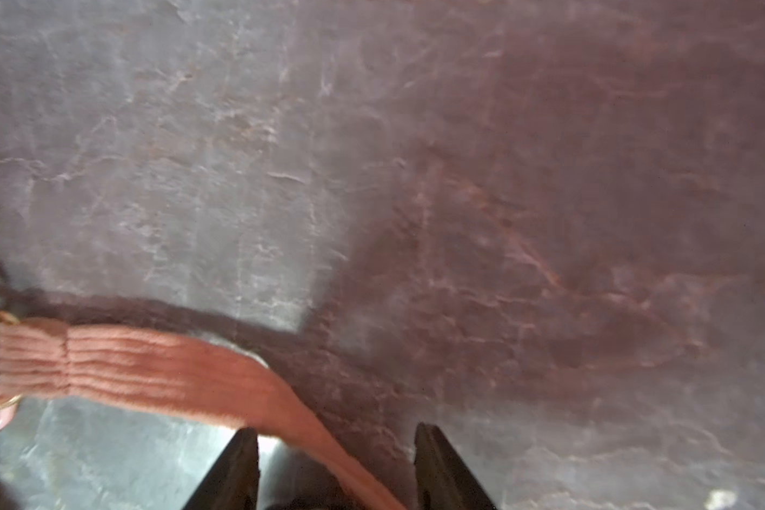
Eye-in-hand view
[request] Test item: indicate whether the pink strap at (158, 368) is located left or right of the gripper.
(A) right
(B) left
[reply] B
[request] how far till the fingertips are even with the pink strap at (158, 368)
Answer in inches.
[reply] 0.8 in
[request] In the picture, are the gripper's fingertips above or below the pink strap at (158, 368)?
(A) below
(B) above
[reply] A
